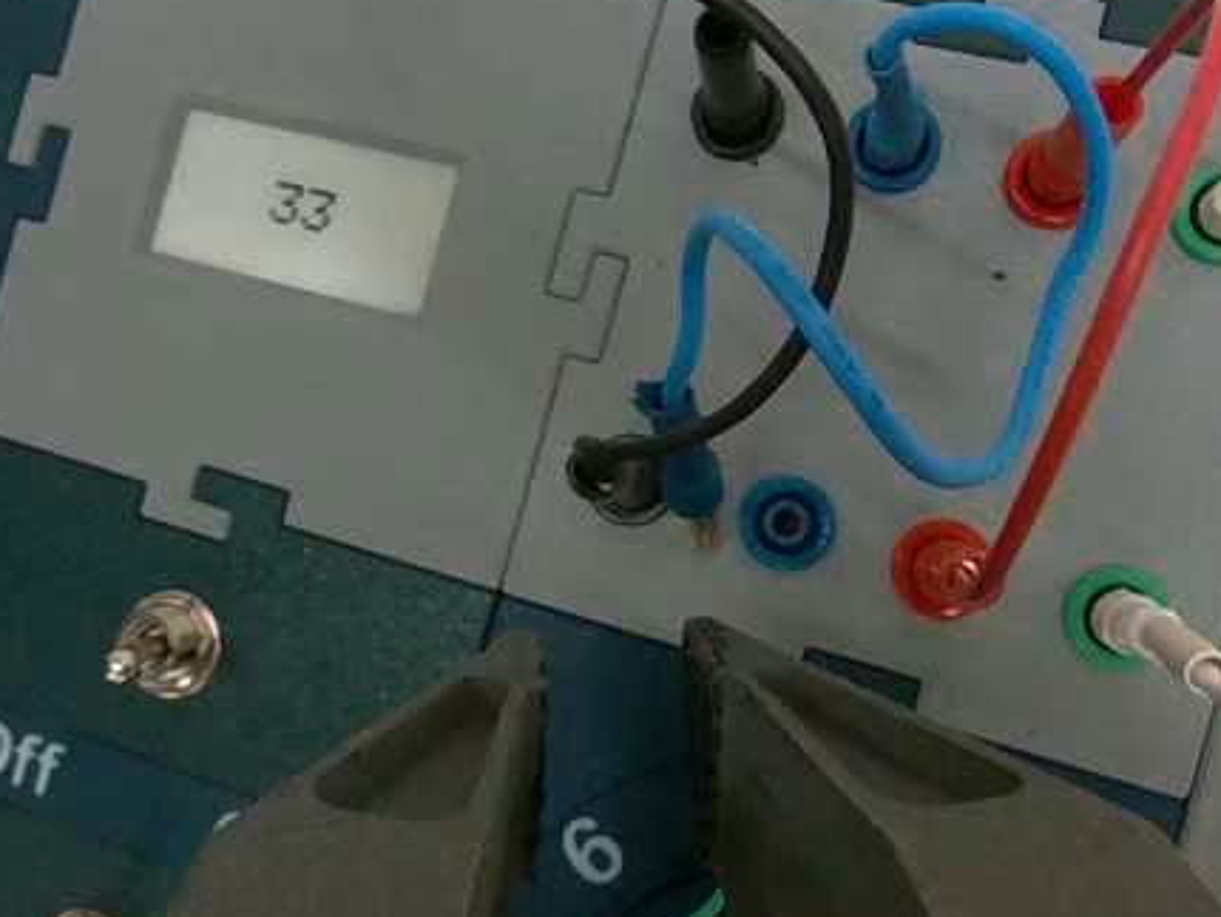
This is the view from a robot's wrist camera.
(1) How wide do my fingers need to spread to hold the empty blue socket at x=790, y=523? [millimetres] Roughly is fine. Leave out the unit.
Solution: 13
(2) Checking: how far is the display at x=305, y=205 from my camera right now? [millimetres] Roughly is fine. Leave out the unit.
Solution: 199
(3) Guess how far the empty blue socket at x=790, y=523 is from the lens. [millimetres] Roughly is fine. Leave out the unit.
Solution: 176
